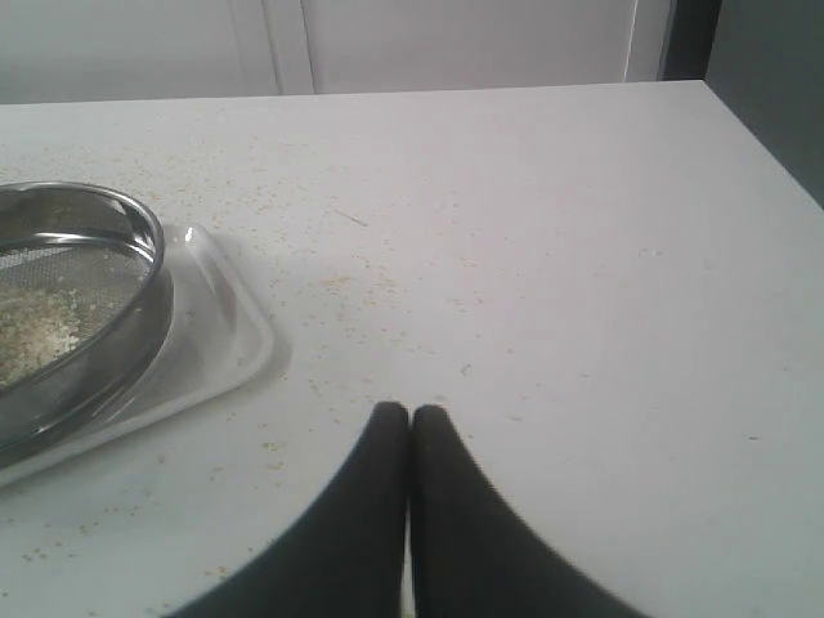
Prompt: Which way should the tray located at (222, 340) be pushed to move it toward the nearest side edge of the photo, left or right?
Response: left

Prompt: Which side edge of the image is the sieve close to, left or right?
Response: left

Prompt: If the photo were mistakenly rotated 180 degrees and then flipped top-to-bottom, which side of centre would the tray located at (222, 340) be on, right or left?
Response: right

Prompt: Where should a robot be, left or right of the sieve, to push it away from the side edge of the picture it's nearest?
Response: left

